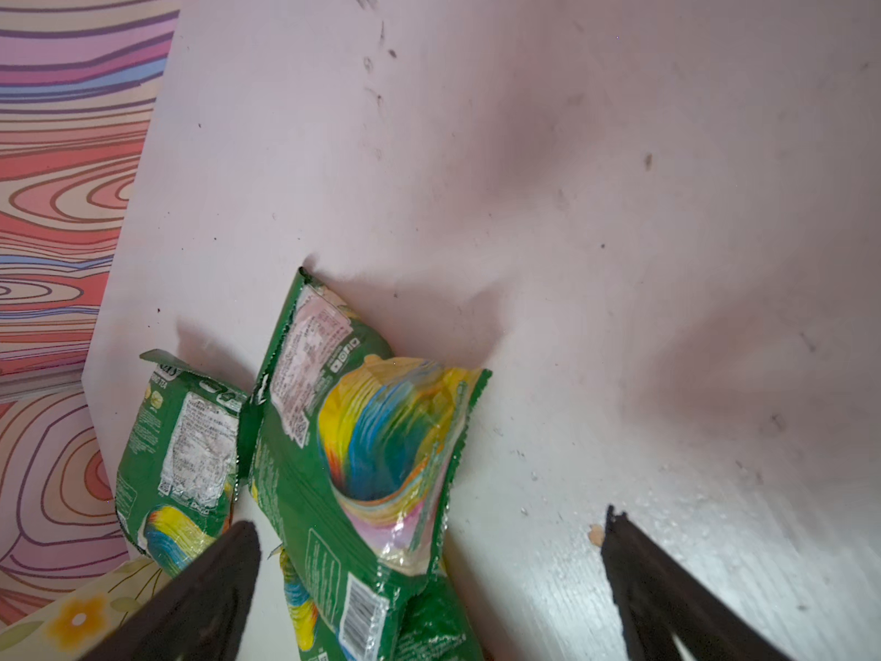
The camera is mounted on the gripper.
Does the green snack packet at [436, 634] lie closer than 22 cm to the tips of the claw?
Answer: yep
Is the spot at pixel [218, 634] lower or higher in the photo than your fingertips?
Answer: lower
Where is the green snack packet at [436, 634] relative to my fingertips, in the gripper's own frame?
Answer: right: 0.6 cm, down: 8.4 cm and forward: 2.0 cm
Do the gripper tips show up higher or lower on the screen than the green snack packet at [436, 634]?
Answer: higher
